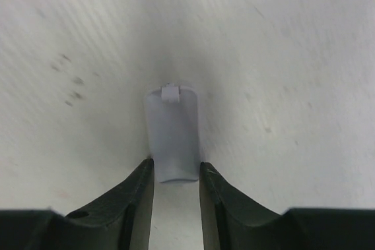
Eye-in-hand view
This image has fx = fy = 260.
the small white battery cover at pixel (171, 131) camera range: 139mm
the small white battery cover at pixel (171, 131)_width: 27mm
